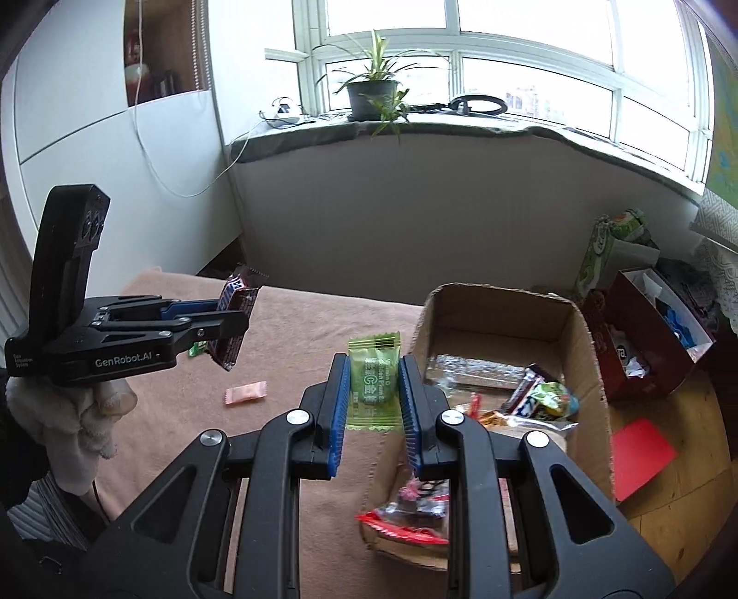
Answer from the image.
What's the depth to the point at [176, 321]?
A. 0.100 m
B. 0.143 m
B
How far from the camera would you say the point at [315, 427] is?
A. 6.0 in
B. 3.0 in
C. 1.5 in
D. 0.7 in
B
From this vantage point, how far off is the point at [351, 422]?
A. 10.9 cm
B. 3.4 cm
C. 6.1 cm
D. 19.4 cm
A
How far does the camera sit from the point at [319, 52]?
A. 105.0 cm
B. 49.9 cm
A
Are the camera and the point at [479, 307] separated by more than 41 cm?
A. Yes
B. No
B
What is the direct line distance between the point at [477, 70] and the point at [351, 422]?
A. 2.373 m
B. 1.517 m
B
